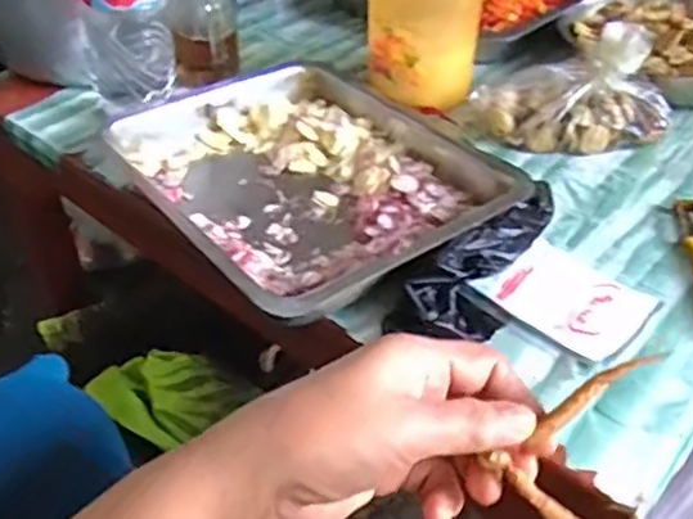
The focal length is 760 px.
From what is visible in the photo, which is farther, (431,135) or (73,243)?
(73,243)

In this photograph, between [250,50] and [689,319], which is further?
[250,50]

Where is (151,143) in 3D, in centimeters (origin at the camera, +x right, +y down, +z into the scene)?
(-18.8, -11.2, 72.7)

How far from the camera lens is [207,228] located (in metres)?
0.640

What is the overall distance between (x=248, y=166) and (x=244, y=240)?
0.409ft

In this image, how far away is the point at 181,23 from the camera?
0.806m

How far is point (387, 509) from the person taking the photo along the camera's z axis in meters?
0.856

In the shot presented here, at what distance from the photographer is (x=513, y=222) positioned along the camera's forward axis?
1.961 feet

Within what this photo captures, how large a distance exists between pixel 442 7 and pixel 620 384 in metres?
0.416

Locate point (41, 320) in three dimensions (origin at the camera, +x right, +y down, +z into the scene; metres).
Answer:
(-0.423, 0.085, 1.045)

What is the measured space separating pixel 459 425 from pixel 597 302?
0.314m

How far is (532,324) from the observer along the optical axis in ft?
1.889

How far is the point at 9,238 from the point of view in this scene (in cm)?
111.6

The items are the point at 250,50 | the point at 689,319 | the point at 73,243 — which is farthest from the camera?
the point at 73,243

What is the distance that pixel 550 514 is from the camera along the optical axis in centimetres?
30.7

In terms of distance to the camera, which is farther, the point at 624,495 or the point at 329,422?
the point at 624,495

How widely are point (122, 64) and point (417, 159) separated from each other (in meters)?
0.328

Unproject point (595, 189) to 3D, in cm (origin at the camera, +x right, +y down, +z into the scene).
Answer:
(22.9, -6.5, 71.1)

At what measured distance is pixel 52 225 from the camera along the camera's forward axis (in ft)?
3.607

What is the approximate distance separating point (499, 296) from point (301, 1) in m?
0.647

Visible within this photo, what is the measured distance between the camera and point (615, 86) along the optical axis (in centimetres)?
75.4

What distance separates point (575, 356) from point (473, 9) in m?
0.386

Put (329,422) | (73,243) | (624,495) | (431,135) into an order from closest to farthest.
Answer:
(329,422), (624,495), (431,135), (73,243)
